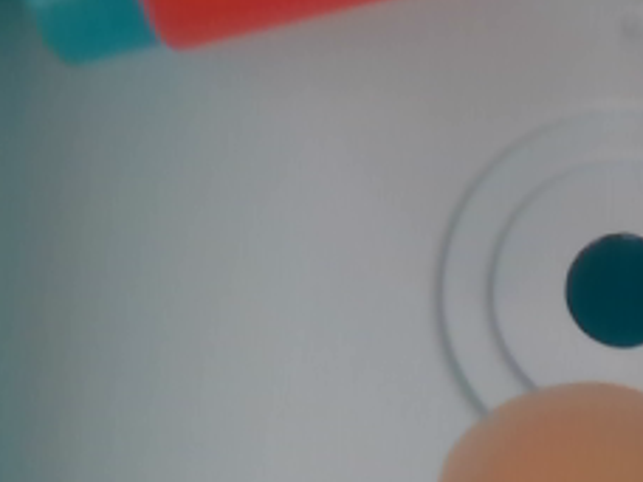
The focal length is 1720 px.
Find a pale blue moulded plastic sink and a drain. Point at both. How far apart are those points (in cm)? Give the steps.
Pale blue moulded plastic sink: at (83, 443), depth ~ 27.2 cm
Drain: at (624, 288), depth ~ 27.2 cm
Difference in the image plane ~ 8.8 cm
Depth difference = 27.2 - 27.2 = 0.0 cm
Distance = sqrt(difference in the image plane**2 + depth difference**2) = sqrt(8.8**2 + 0.0**2) = 8.8 cm
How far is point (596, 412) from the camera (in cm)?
16.8
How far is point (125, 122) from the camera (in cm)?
27.0
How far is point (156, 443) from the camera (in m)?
0.273
